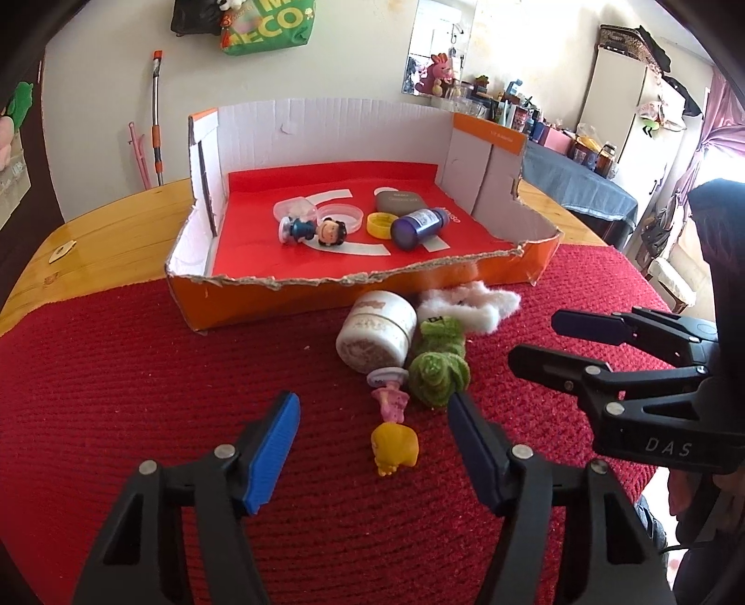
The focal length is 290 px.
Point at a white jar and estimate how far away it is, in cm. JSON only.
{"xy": [377, 335], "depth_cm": 12.7}
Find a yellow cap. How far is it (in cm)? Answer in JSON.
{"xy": [380, 223], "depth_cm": 24.4}
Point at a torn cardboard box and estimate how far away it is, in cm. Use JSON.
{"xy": [261, 298], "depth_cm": 13.5}
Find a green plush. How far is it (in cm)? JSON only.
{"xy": [437, 372], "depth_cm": 12.2}
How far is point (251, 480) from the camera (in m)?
0.06
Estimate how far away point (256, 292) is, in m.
0.13
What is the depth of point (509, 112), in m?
0.97
